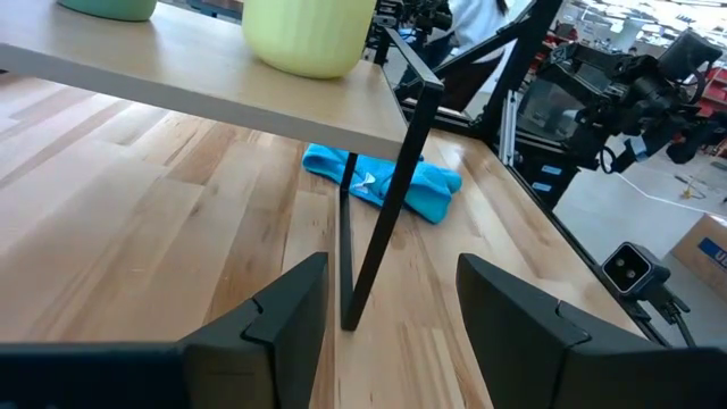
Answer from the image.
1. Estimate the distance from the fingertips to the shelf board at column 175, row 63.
From the end effector fingertips to the shelf board at column 175, row 63 it is 17.2 cm.
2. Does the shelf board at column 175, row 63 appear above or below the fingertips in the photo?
In the photo, the shelf board at column 175, row 63 is above the fingertips.
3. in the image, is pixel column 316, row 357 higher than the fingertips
No.
